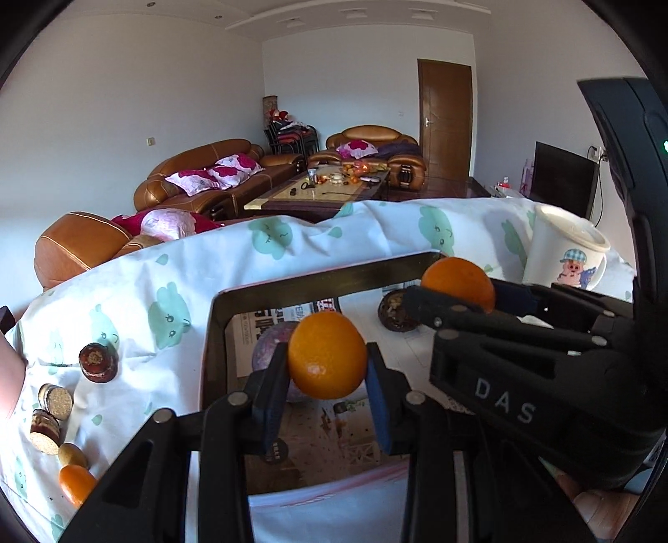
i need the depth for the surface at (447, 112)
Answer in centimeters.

Roughly 307.4 cm from the viewpoint.

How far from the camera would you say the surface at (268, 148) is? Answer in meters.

Estimated at 3.746 m.

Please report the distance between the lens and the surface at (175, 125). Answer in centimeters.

Its depth is about 208.4 cm.

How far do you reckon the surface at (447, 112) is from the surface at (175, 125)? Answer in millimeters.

Roughly 3911 mm.

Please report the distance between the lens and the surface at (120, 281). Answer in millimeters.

About 196 mm from the camera.

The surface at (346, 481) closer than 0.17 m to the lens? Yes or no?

Yes

